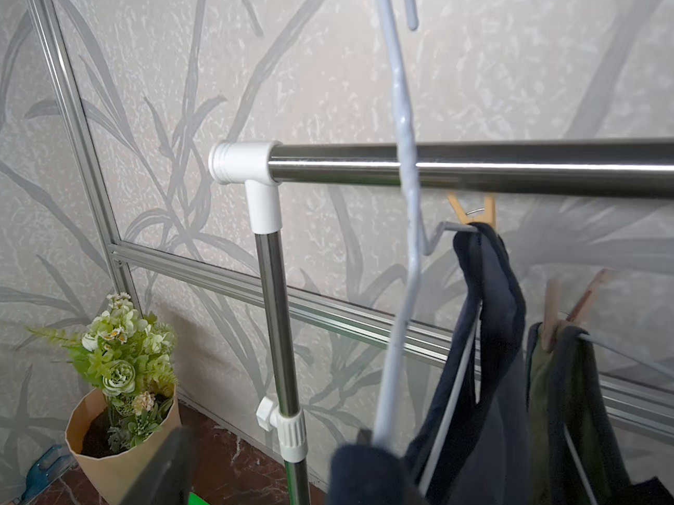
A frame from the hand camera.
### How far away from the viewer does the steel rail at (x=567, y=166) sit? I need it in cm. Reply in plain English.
Approximately 15.5 centimeters.

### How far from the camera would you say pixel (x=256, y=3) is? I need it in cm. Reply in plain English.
40.9 centimeters, roughly.

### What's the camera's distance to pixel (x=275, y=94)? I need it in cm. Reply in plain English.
Depth: 44.7 centimeters.

